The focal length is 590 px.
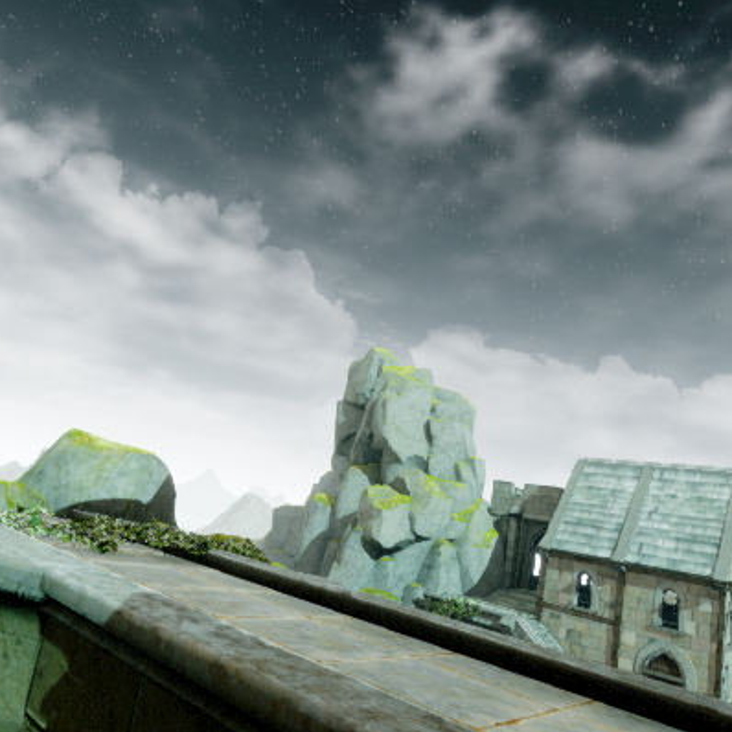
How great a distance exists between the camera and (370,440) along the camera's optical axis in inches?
1779

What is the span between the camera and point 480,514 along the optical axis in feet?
134

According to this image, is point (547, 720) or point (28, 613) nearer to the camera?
point (547, 720)

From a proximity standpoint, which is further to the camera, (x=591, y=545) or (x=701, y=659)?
(x=591, y=545)

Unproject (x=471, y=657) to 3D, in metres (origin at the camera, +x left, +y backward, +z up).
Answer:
(-1.01, -5.84, -2.91)

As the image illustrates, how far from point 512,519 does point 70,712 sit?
39.4m

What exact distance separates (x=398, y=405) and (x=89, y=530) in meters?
37.0

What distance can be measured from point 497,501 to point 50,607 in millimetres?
40075

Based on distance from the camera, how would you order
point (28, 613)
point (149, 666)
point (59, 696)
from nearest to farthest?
point (149, 666) < point (59, 696) < point (28, 613)

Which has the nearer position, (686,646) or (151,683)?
(151,683)

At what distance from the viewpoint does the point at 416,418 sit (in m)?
43.8

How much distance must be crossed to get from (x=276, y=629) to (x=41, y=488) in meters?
8.98

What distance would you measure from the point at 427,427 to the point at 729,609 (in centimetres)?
2000

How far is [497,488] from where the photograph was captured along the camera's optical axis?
42.3 metres

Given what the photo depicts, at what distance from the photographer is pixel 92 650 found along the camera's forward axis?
396 cm

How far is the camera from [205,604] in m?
5.63

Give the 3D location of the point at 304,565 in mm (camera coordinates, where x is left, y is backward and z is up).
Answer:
(4774, -42919, -15084)

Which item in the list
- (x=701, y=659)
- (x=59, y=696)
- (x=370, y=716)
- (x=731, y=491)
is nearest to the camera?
(x=370, y=716)

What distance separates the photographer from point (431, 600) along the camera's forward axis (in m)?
34.4

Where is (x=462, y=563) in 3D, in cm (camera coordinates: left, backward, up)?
(-590, -3779, -1275)

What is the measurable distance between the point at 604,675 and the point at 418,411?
39001mm

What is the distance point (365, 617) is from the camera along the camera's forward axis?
21.6ft

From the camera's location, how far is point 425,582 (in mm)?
37178
